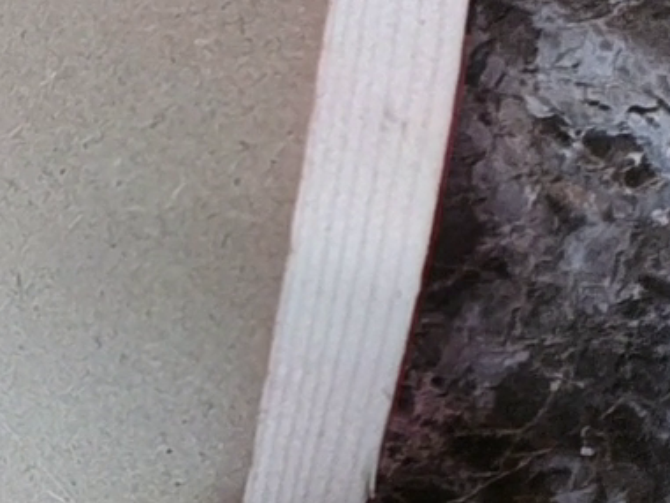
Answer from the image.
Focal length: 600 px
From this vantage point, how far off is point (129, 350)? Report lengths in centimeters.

9.0 centimeters.

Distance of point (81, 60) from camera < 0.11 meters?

yes

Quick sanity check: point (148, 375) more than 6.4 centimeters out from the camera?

yes

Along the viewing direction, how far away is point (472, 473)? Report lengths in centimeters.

About 8.7 centimeters.

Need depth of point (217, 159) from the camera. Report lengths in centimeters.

I'd say 8.5 centimeters.

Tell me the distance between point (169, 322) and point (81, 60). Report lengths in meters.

Around 0.044 meters.

